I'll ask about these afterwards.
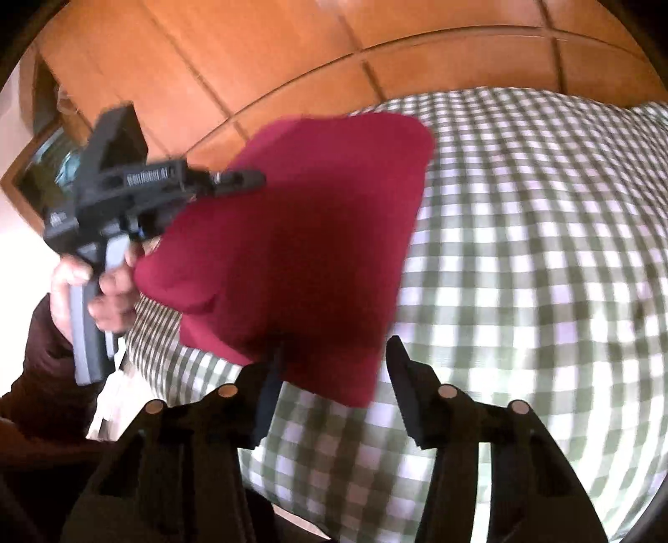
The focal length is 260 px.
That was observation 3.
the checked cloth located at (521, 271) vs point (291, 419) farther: point (291, 419)
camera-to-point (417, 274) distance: 18.0 cm
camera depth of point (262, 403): 7.7 cm
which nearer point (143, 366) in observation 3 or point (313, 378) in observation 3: point (313, 378) in observation 3
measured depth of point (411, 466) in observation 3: 11.2 cm
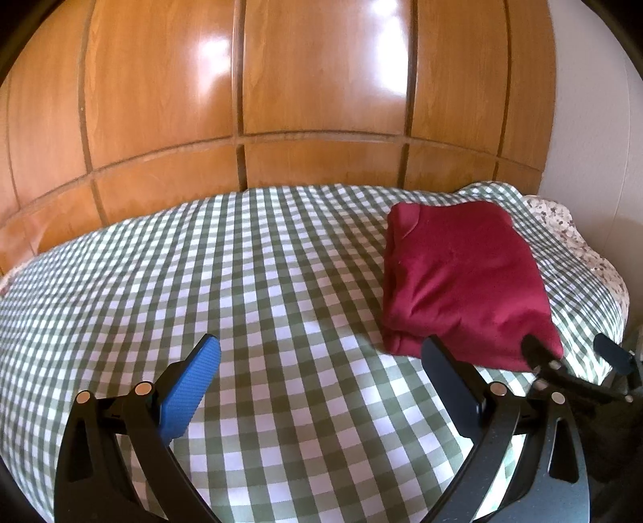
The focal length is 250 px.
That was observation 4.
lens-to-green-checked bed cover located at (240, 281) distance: 30.0 cm
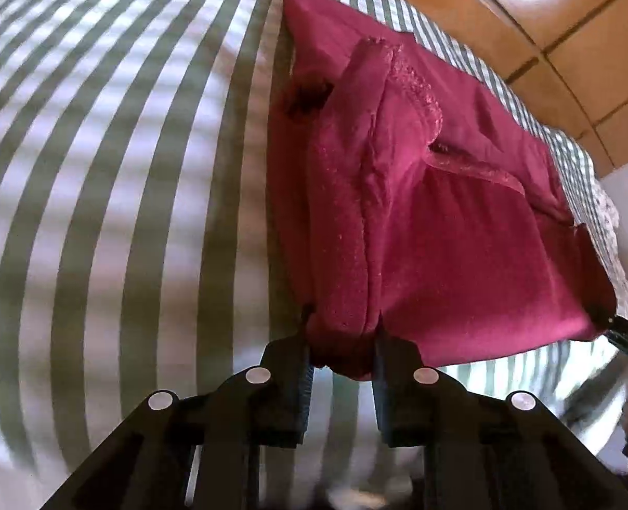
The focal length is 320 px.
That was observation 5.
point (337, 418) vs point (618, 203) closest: point (337, 418)
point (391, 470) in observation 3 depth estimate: 11.6 cm
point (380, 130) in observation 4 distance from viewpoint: 52.4 cm
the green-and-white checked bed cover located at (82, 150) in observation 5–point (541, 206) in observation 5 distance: 44.5 cm
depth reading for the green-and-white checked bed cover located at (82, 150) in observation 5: 12.5 cm
